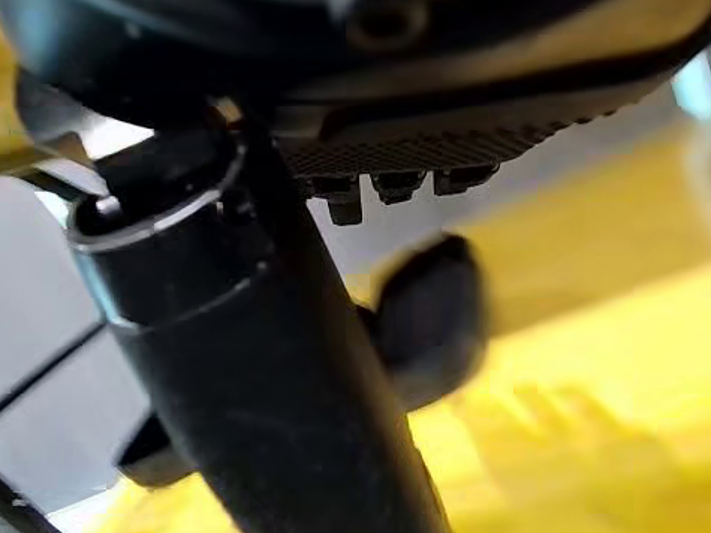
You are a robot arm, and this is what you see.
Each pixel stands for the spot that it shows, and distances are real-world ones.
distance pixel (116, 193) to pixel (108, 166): 0.004 meters.
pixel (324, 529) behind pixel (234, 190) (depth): 0.023 meters.
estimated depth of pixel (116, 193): 0.063 meters.
